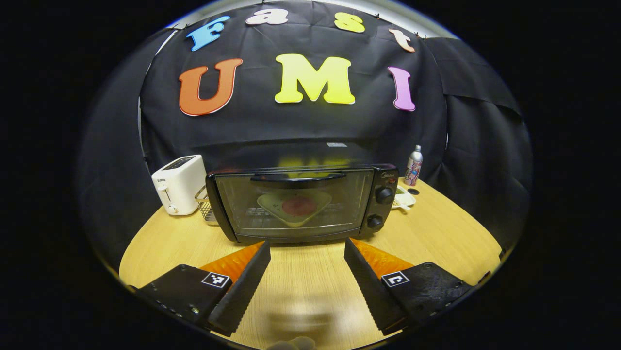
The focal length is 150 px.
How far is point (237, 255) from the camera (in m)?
0.106
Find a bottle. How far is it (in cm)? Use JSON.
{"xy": [415, 162], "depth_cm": 48.4}
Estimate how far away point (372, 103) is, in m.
0.574
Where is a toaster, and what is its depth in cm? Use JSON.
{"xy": [177, 179], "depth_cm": 30.1}
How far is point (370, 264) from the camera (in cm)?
9.3
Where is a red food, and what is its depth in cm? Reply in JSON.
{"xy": [298, 207], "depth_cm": 24.6}
